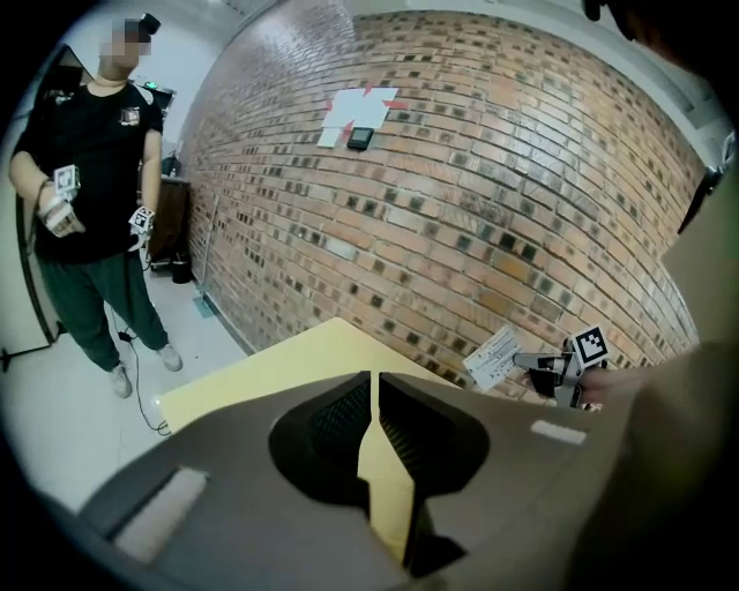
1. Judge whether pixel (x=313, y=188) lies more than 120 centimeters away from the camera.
No.
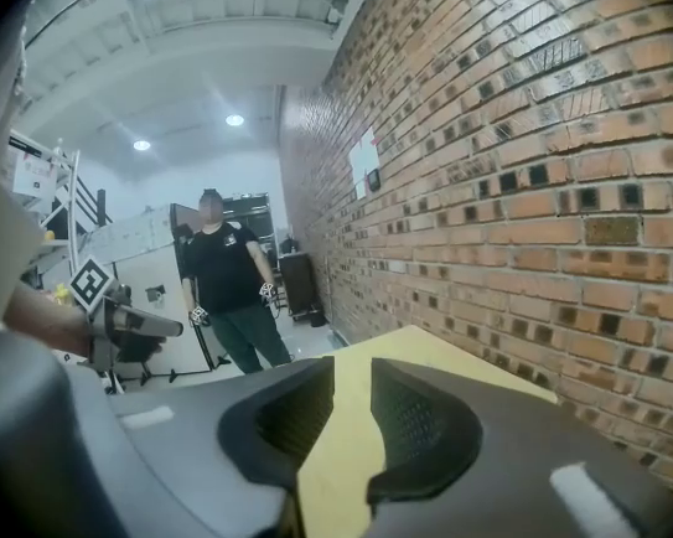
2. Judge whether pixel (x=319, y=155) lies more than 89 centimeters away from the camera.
Yes.
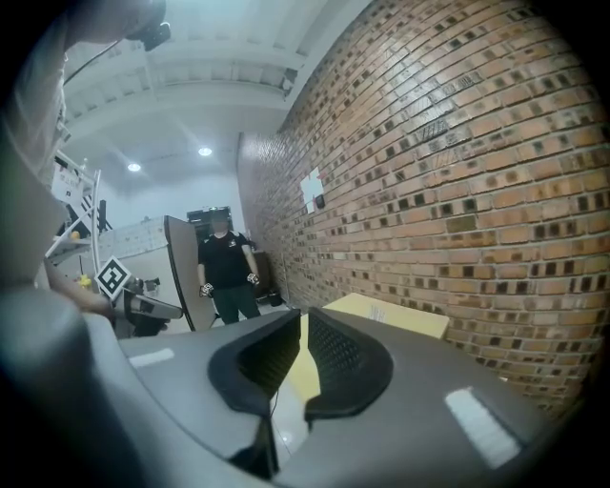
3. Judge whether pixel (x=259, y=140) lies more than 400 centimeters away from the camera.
No.
